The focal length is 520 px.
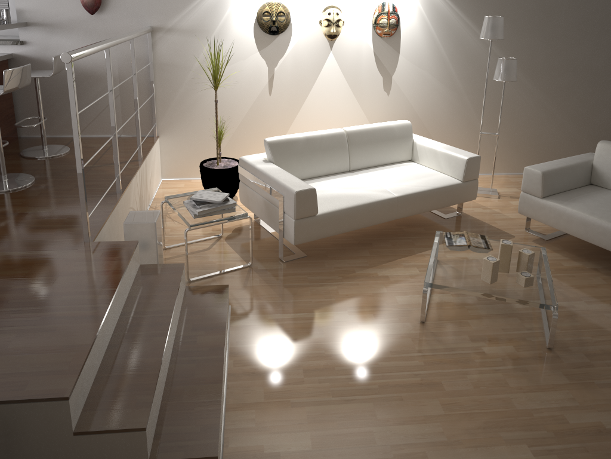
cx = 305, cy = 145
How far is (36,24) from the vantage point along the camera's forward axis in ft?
15.5

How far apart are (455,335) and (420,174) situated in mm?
1647

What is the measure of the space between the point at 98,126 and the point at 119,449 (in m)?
3.65

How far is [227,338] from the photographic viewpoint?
2.79 m

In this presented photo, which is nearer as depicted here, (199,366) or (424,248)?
(199,366)

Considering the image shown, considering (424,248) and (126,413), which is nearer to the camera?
(126,413)

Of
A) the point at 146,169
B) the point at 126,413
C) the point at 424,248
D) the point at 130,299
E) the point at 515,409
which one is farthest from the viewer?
the point at 146,169

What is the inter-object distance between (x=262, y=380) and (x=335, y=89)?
3.18 metres

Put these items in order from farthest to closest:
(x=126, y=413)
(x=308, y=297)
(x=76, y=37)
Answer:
(x=76, y=37), (x=308, y=297), (x=126, y=413)

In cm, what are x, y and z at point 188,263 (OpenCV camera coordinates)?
(-75, 76, 335)

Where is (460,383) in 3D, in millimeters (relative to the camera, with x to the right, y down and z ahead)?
(754, 1156, 2545)

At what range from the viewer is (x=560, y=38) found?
5.28 meters

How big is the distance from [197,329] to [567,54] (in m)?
4.57

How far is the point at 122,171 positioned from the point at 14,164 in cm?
93

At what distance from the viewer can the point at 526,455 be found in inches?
84.6

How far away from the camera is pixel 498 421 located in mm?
2322

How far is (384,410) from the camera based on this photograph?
2.37m

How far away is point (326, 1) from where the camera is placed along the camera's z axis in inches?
194

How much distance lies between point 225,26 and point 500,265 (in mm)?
3200

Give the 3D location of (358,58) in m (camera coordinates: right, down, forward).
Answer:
(0.52, -0.85, 5.12)

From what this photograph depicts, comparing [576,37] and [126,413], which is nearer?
[126,413]

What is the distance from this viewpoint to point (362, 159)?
174 inches

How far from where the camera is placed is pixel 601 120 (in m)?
5.57
